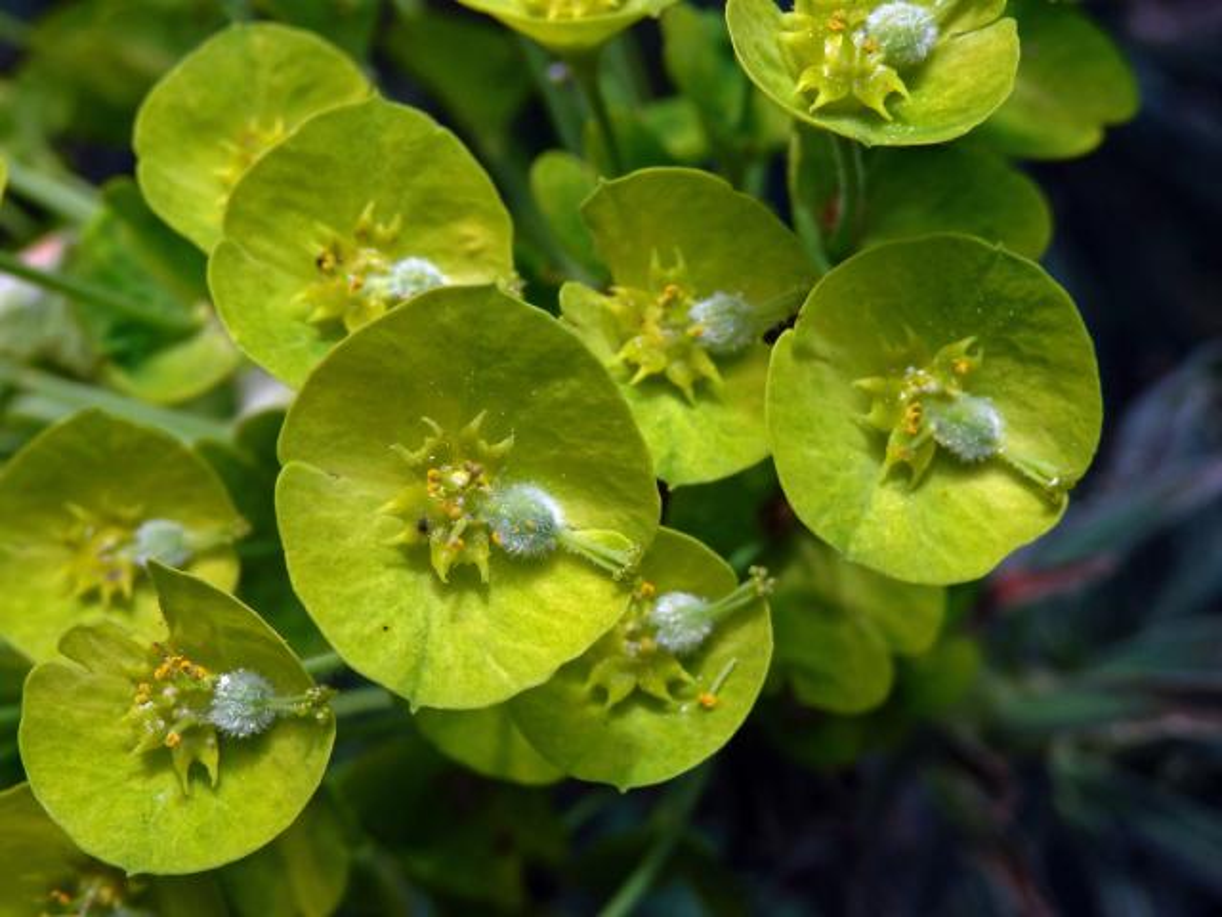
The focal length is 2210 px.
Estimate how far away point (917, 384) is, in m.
0.121
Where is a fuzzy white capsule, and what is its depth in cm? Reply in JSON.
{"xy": [407, 279], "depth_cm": 12.5}
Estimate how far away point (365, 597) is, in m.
0.115
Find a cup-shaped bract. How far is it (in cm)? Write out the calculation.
Pixel: (445, 486)
Edges: (453, 707), (472, 287)
Apparent span = sqrt((472 - 453)**2 + (707 - 287)**2) = 420 px
Real span ~ 2.2 cm
Depth = focal length * real span / apparent span = 2210 * 2.2 / 420 = 11.6 cm
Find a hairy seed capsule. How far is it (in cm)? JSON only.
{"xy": [524, 520], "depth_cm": 11.7}
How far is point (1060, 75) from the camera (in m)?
0.143
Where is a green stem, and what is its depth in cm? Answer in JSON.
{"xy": [848, 197], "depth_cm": 12.5}
